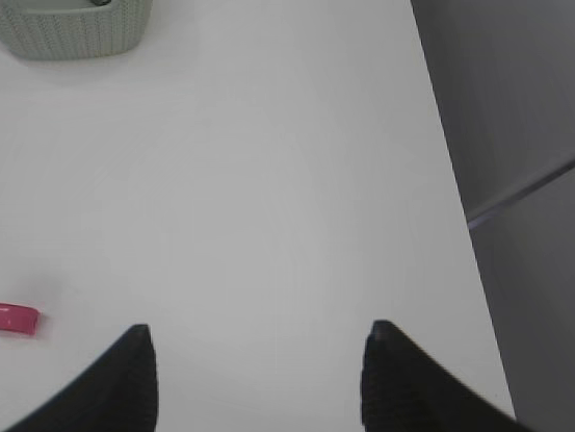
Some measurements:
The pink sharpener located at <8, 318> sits 11.7 inches from the gripper's fingertips.
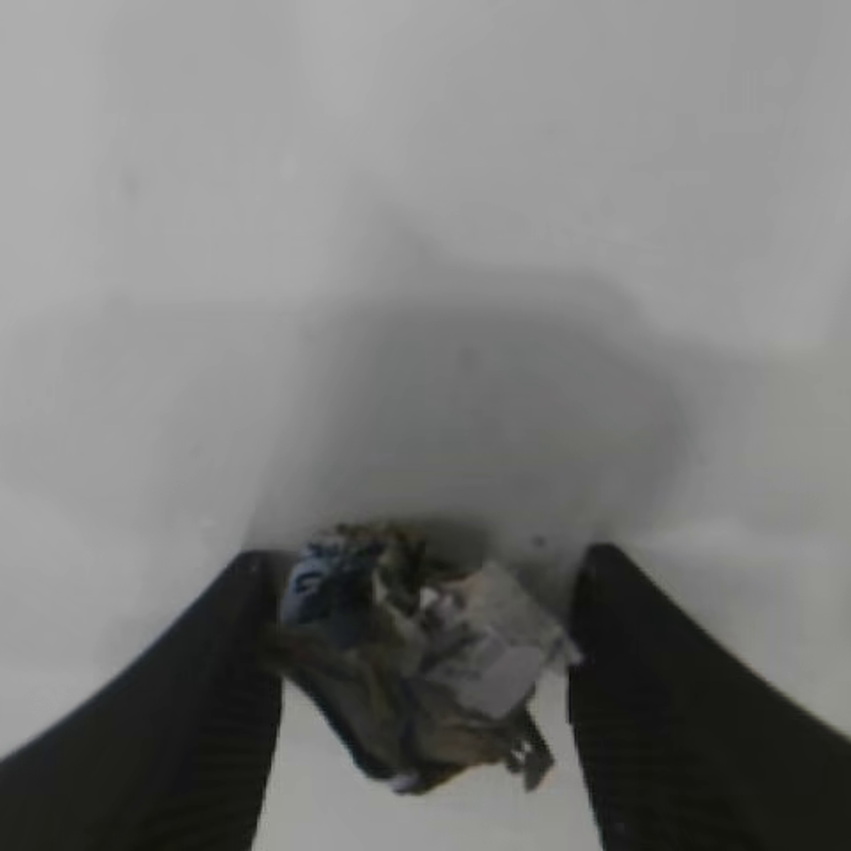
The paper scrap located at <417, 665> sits 0.9 inches from the gripper's fingertips.
